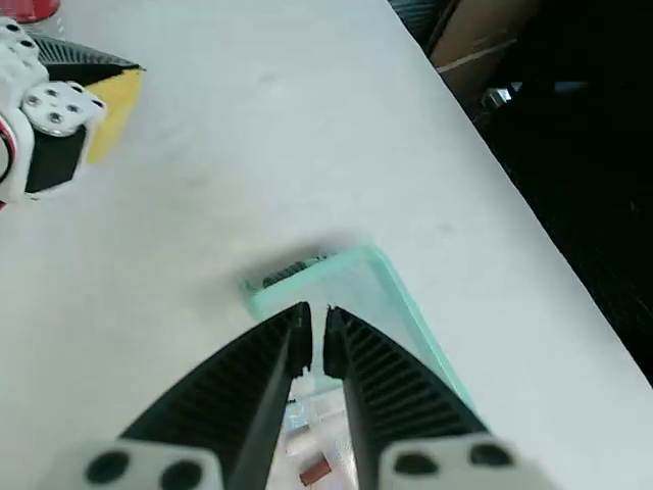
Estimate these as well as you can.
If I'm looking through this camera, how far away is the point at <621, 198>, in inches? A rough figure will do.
22 inches
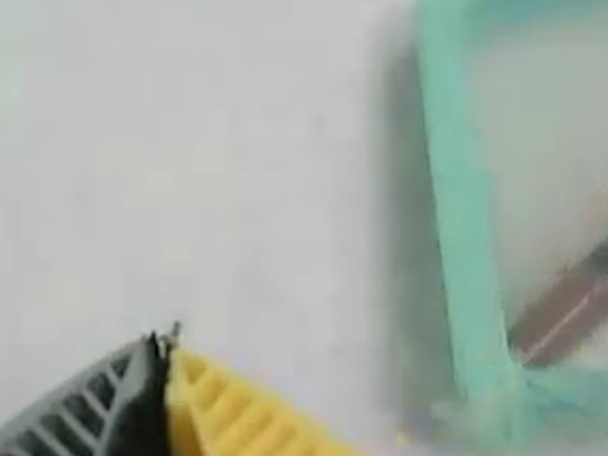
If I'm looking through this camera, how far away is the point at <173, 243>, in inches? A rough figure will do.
9 inches
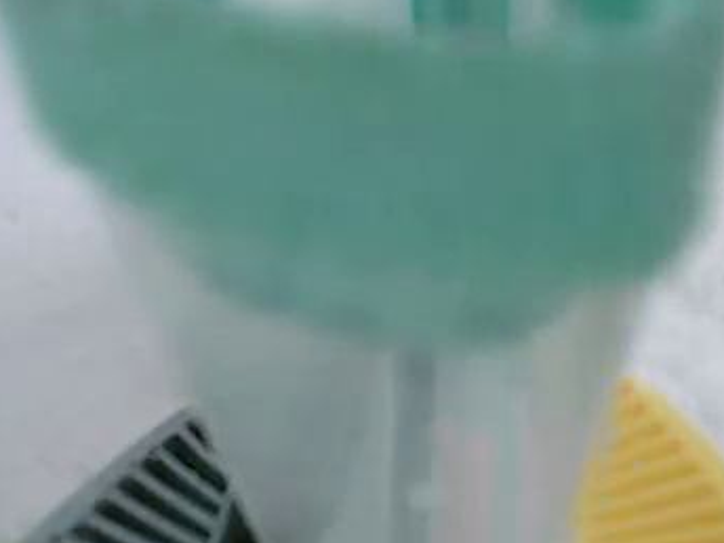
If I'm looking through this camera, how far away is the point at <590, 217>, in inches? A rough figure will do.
10 inches
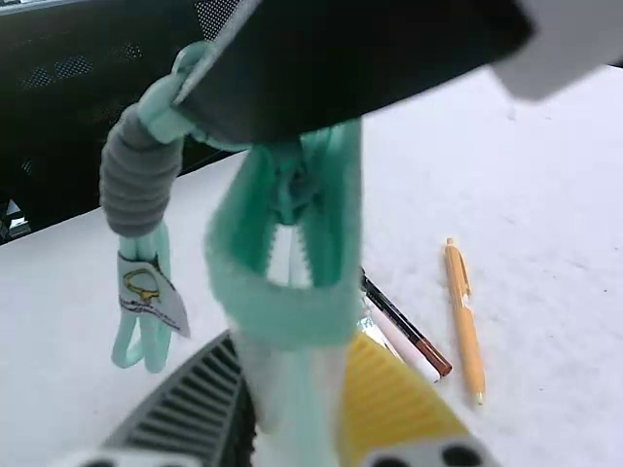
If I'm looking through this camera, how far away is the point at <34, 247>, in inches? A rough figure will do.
17 inches
